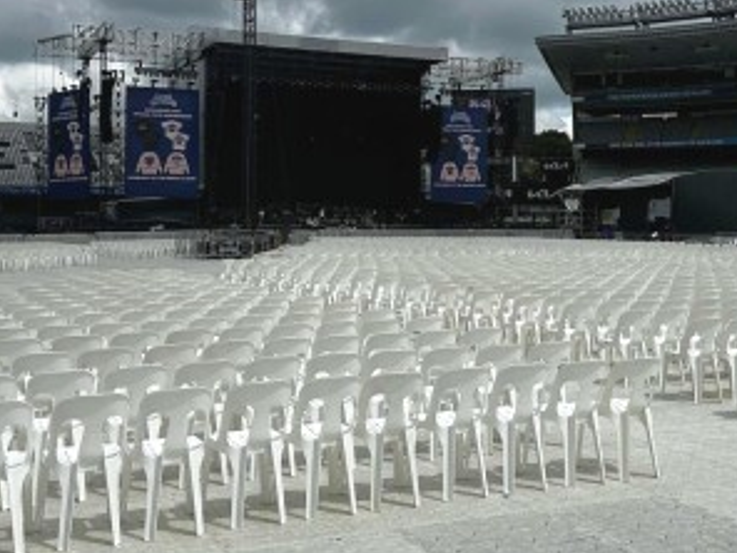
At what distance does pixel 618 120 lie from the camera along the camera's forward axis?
68331 millimetres

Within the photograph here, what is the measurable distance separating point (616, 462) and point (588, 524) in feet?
5.04

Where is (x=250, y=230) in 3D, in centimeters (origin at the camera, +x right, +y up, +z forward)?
(-428, 170, 3739)

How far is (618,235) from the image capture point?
48777 millimetres

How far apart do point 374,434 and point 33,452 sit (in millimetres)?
1862

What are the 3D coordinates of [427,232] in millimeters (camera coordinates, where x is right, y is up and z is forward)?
(2758, 2069, 48080)

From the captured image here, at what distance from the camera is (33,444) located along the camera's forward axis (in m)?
5.63

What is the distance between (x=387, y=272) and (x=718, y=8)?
4898 cm

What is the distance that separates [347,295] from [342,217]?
40.7m

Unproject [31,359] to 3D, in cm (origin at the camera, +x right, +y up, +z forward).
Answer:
(-230, -56, 718)

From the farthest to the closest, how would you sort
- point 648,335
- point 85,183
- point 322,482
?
point 85,183
point 648,335
point 322,482

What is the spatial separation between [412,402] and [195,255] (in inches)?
1274

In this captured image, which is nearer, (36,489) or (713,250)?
(36,489)

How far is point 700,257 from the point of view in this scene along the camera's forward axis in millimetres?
26124

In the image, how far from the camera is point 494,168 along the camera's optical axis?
197 ft

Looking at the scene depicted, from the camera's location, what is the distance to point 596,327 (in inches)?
435

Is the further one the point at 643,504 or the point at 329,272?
the point at 329,272

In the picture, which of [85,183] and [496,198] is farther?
[496,198]

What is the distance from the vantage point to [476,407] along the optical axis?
21.8 feet

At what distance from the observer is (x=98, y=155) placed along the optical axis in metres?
56.8

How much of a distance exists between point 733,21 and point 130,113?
3492cm

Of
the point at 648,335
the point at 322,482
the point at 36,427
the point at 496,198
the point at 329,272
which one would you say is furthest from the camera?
the point at 496,198

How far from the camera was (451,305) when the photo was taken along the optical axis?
1441cm
